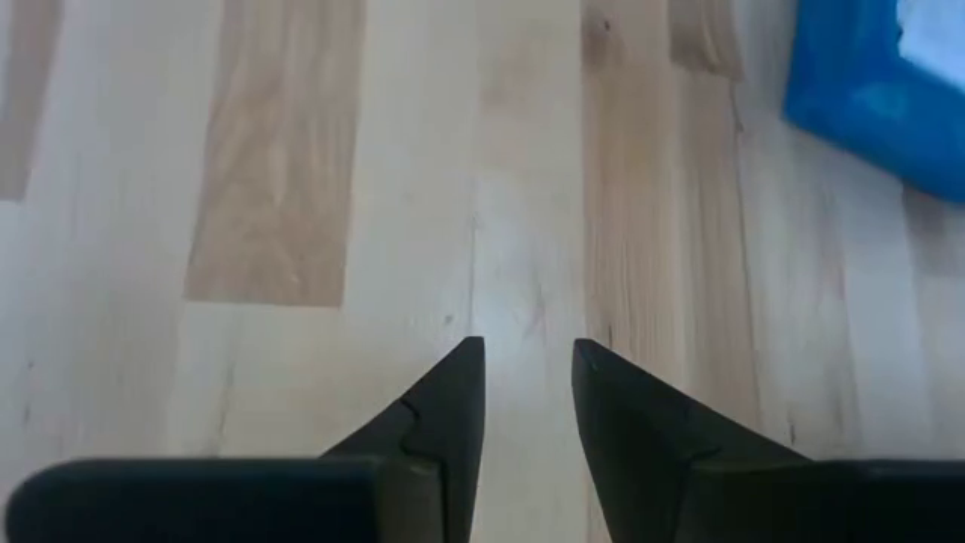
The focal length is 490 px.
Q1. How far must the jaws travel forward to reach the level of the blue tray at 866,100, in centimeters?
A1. 11.4 cm

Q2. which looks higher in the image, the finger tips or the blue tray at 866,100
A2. the blue tray at 866,100

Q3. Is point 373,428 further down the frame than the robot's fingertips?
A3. yes

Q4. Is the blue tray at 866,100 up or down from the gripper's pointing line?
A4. up

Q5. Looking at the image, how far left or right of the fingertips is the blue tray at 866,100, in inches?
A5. right 5.6 in

